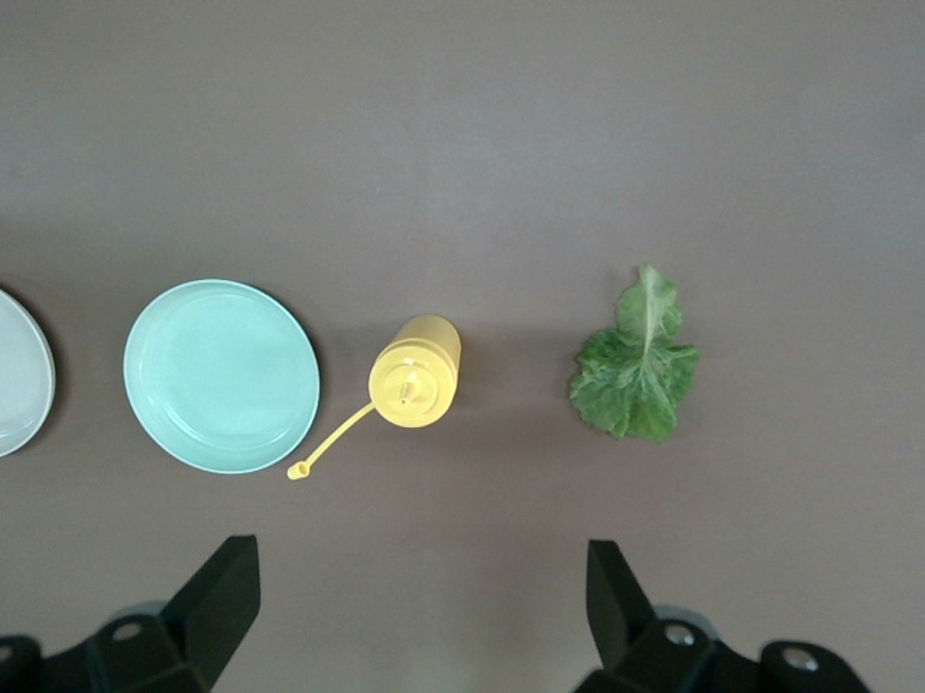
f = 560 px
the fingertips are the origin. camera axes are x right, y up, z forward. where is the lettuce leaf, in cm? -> (17.0, 2.8, 37.6)
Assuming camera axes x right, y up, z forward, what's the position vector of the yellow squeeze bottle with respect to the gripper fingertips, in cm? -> (-2.4, 4.4, 22.5)
